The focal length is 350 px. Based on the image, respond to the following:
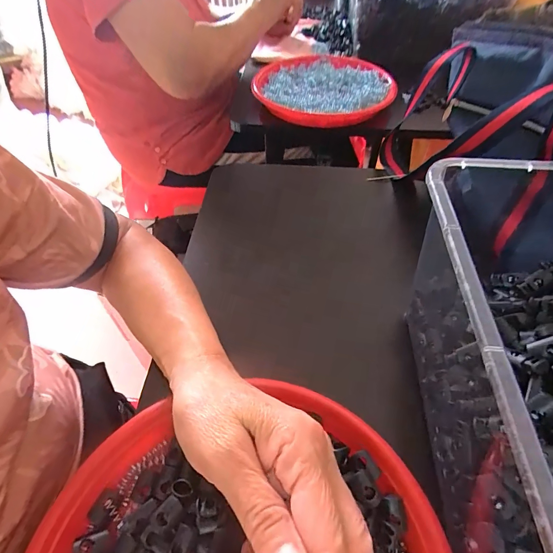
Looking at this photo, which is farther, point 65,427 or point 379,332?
point 379,332

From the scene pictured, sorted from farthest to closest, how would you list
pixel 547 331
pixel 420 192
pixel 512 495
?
pixel 420 192, pixel 547 331, pixel 512 495

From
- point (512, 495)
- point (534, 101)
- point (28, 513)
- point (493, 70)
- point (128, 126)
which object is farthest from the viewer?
point (128, 126)

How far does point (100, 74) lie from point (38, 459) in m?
0.743

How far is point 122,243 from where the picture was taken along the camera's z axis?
33.5 centimetres

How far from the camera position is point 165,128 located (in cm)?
78.8

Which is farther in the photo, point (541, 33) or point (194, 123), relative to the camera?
point (194, 123)

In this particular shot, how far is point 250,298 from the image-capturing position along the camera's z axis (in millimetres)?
426

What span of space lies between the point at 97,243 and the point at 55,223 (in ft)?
0.123

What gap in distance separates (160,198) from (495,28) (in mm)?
1015

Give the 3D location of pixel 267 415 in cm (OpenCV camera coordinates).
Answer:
(-0.4, 6.7, 16.9)

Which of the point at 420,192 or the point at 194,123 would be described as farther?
the point at 194,123

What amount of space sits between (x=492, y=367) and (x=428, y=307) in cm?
15.1

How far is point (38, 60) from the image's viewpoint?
84.36 inches

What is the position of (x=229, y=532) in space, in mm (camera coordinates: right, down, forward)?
(-28, 152, 209)

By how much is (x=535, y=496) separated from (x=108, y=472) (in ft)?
0.783

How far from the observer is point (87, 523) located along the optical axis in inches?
8.84

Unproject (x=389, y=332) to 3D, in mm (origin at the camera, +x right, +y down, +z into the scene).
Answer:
(128, 64, 398)

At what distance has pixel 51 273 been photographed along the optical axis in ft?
0.970

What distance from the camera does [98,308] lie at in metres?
0.737

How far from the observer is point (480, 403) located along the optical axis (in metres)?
0.204

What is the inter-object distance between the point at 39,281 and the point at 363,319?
32.4cm

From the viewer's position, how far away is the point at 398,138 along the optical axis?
1.917 feet
